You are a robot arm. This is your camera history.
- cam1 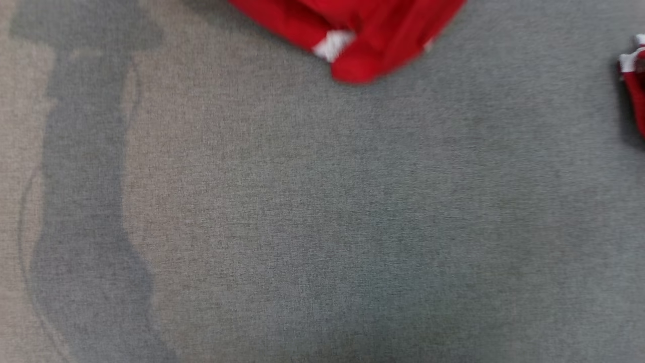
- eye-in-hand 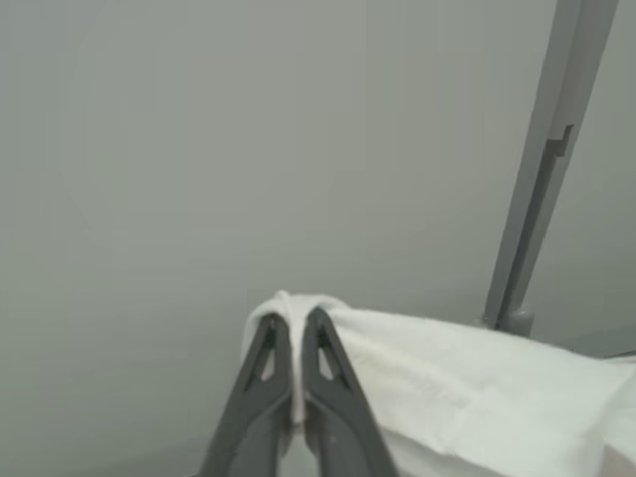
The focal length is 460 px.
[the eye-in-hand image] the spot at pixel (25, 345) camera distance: 37.7 centimetres
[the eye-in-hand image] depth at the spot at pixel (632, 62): 45.2 centimetres
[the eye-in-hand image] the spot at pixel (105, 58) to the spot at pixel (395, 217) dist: 27.6 centimetres
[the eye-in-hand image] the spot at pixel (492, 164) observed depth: 45.5 centimetres
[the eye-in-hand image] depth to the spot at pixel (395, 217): 44.7 centimetres
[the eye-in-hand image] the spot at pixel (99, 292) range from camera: 37.9 centimetres
